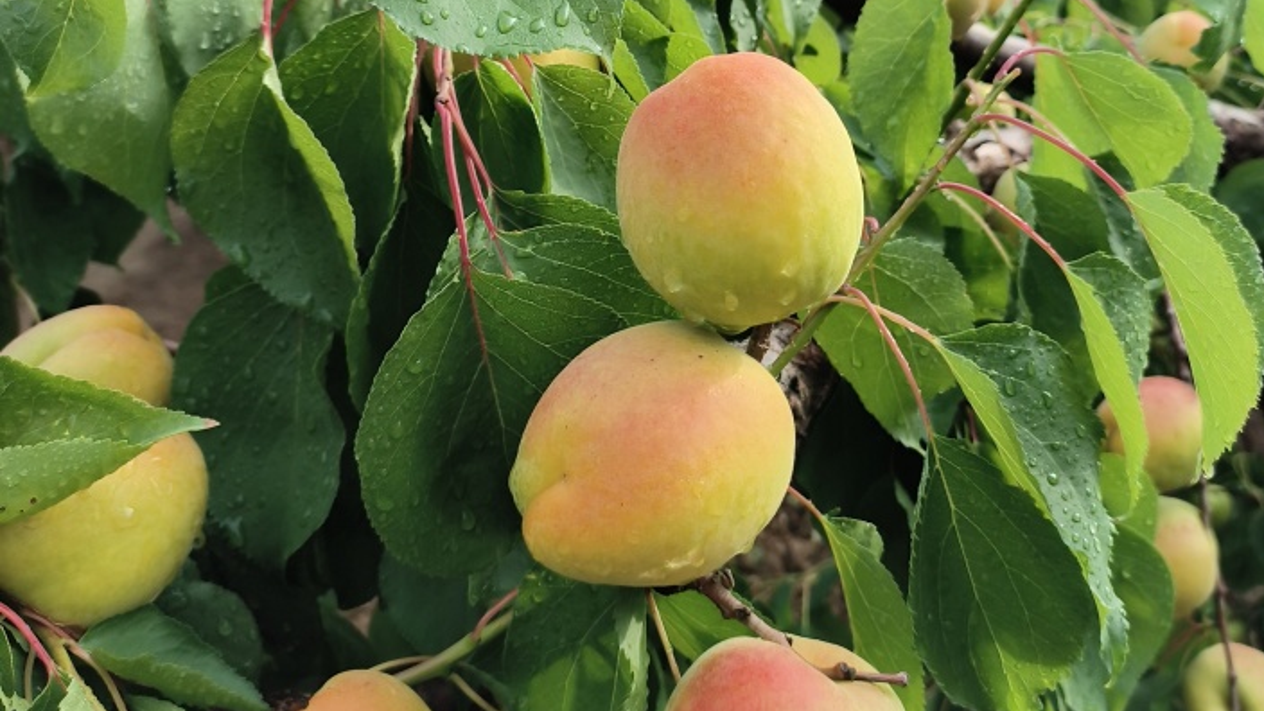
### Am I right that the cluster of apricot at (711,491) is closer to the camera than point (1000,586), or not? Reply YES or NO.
YES

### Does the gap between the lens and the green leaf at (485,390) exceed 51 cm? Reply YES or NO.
NO

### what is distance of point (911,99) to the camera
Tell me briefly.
Depth: 42.0 cm.

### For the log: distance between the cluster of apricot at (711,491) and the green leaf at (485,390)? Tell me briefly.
Straight line: 5.7 cm.

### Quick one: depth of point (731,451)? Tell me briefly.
The depth is 28.7 cm.

